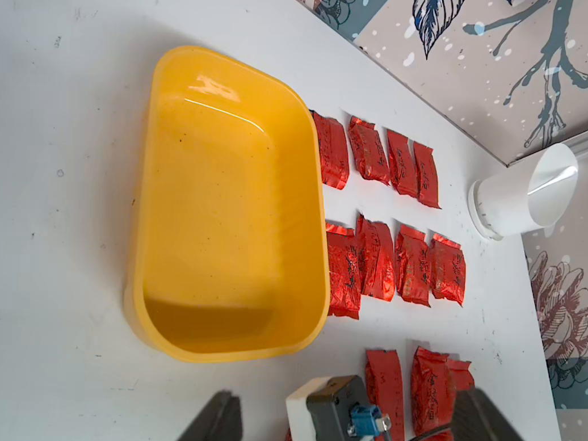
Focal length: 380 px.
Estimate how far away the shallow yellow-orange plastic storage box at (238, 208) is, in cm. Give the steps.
Actual size ~ 16.3 cm
Edges: (135, 198), (324, 217)
Size in pixels = sqrt((324 - 135)**2 + (217 - 198)**2) = 190 px
Depth = focal length * actual size / size in pixels = 380 * 16.3 / 190 = 32.6 cm
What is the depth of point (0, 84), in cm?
28.0
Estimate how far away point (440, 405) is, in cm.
46.2
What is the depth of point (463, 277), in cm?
58.4
